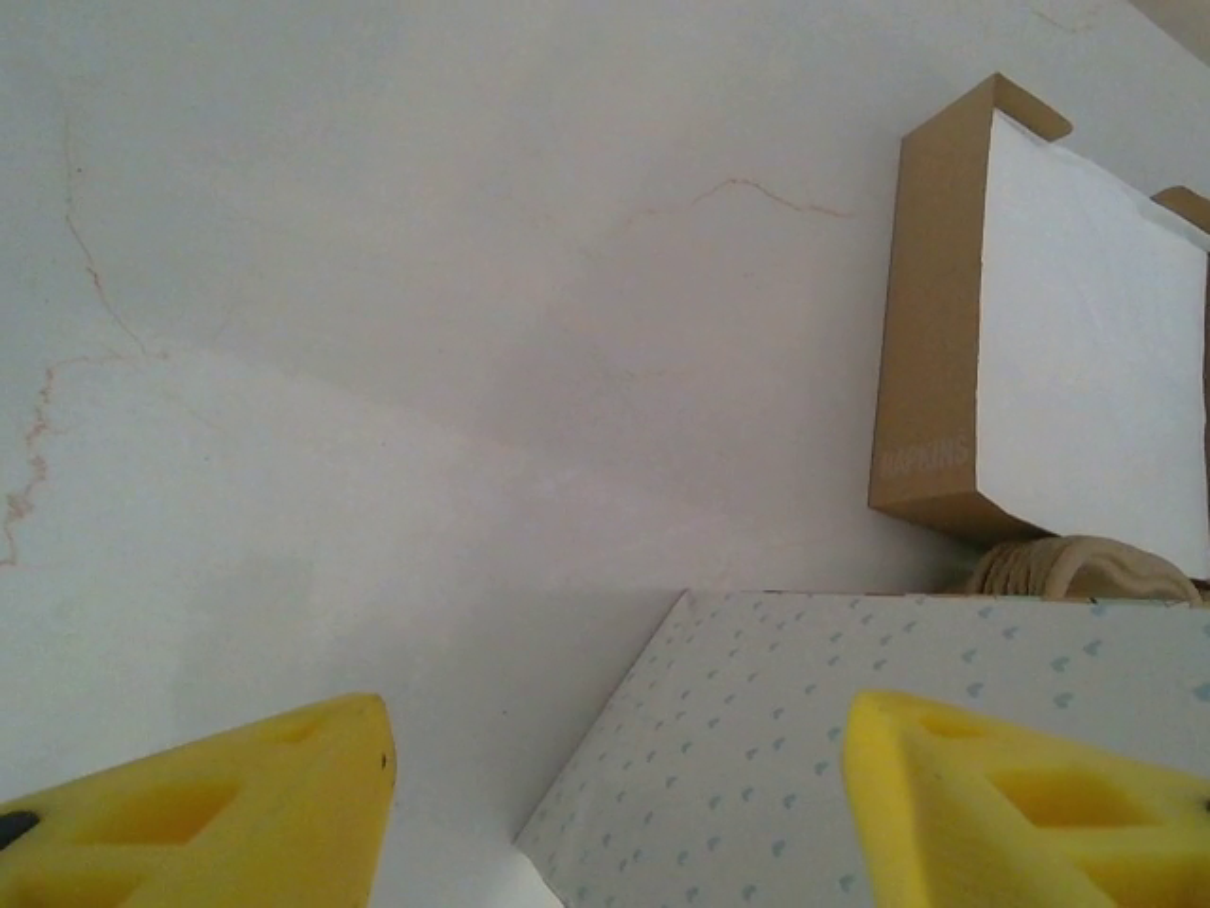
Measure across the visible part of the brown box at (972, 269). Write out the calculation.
Real size ≈ 21.0 cm
Edges: (954, 534), (986, 81)
Size in pixels = √((986 − 954)² + (534 − 81)²) = 454 px
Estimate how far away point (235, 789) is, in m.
0.070
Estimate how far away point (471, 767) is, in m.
0.249
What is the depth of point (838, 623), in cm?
20.4
